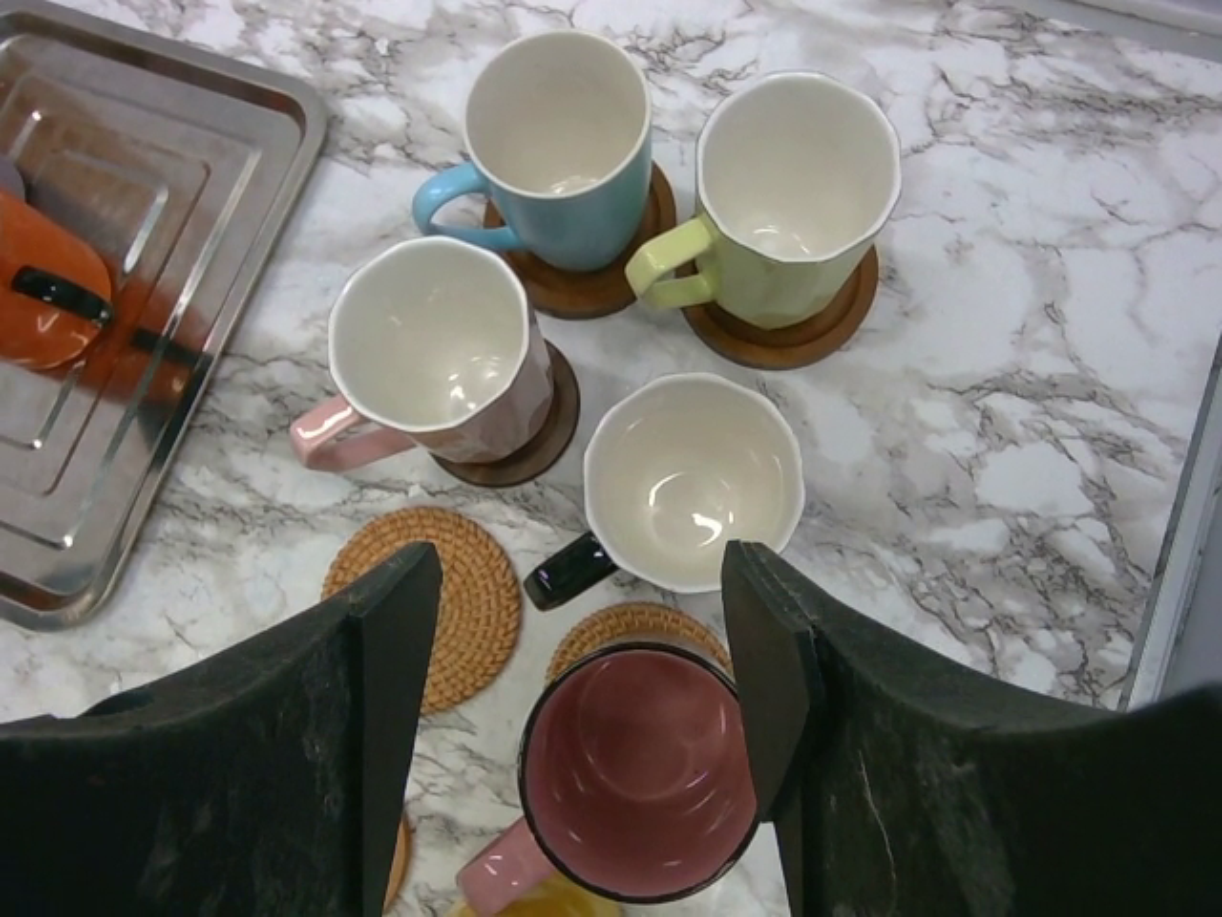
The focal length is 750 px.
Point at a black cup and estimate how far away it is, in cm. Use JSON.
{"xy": [692, 478], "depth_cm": 37.9}
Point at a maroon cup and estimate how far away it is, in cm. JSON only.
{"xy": [640, 774], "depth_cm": 36.2}
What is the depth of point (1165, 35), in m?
0.431
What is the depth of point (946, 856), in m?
0.060
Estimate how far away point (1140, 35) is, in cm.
43.2
